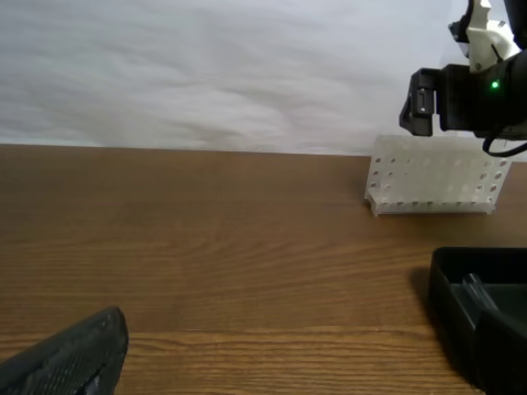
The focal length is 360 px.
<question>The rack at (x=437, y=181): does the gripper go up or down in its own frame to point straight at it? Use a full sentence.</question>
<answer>In the gripper's own frame, the vertical direction toward the rack at (x=437, y=181) is down.</answer>
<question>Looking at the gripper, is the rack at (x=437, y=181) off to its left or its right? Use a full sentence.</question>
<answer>To bring the tool in line with the rack at (x=437, y=181), nudge it right.</answer>
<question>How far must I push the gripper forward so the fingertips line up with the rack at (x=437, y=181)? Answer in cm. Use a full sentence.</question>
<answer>Ignoring sideways offset, the rack at (x=437, y=181) is ahead of the fingertips along the gripper's pointing direction by 36.2cm.</answer>
